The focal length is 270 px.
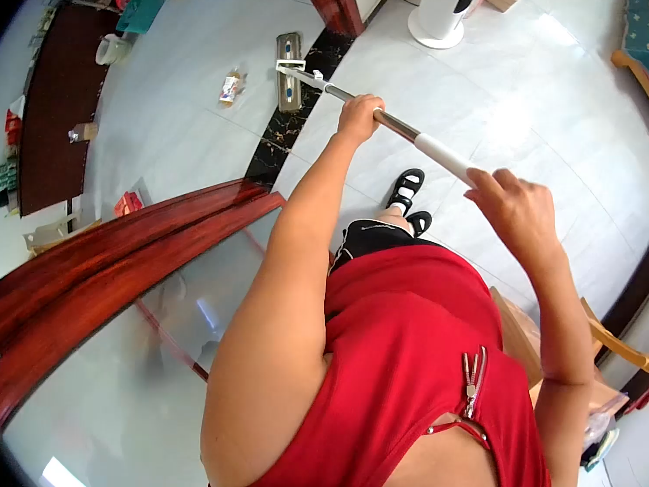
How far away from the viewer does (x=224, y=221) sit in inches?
36.77

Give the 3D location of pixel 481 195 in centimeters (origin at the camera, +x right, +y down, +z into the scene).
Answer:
(17.3, -5.3, 25.8)

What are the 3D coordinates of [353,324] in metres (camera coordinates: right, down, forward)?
(0.028, 0.082, 0.262)

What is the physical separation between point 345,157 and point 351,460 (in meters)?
0.408

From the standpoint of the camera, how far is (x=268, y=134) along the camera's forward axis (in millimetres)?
1296

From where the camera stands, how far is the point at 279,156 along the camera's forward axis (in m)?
1.320

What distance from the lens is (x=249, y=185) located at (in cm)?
136.9

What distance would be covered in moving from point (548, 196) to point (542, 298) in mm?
118

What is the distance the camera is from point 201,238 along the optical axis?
0.775 m

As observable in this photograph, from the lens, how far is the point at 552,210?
0.208 meters

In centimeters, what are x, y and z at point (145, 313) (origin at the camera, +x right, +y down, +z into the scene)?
(-41.7, 16.0, 50.1)

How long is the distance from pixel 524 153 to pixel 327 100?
3.371 ft

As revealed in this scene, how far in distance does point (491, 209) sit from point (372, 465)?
26.9 centimetres

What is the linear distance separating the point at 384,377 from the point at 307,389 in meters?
0.062

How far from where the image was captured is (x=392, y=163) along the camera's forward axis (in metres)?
1.249

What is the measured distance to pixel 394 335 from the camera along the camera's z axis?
0.227 m

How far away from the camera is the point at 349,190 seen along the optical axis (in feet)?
4.231
